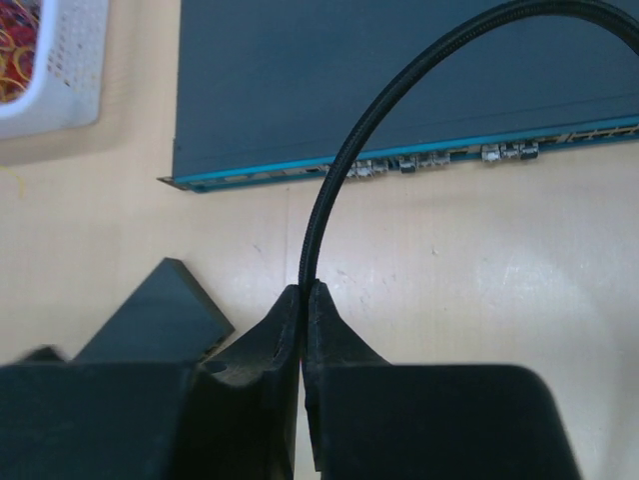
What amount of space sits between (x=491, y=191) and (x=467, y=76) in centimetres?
9.6

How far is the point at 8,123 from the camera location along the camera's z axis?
44.0 cm

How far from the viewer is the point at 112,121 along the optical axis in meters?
0.471

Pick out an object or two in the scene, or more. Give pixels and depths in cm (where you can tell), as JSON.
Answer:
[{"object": "small black switch", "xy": [150, 320], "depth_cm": 38.4}, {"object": "black cable", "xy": [324, 215]}]

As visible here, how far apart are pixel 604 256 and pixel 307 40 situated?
0.311 meters

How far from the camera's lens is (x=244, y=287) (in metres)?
0.388

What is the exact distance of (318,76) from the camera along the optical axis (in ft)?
1.155

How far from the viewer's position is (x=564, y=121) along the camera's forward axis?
288 mm

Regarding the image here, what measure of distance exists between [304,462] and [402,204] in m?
0.307

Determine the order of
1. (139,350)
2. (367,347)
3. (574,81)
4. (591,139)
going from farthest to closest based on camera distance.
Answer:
(139,350) > (591,139) > (574,81) > (367,347)

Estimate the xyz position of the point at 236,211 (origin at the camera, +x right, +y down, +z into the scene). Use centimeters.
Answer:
(-8.7, -3.2, 40.3)

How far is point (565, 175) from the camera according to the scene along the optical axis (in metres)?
0.322

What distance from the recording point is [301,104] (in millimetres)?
352

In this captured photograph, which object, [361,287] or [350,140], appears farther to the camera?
[361,287]

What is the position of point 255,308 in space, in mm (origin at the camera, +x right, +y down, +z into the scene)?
(-64, 63, 381)

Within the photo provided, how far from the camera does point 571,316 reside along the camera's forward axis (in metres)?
0.305

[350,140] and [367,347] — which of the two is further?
[350,140]

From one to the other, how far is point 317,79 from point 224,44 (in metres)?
0.111
